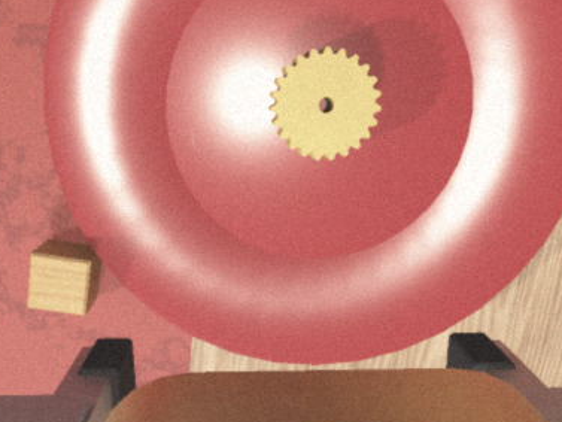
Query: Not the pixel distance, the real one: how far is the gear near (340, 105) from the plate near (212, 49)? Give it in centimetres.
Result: 6.8
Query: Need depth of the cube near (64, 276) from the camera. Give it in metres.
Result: 0.261
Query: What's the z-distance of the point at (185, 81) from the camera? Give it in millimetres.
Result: 271
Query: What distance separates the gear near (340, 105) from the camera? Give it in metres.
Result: 0.259
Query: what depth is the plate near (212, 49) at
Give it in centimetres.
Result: 27.0
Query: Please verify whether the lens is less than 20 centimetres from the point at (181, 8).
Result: nope
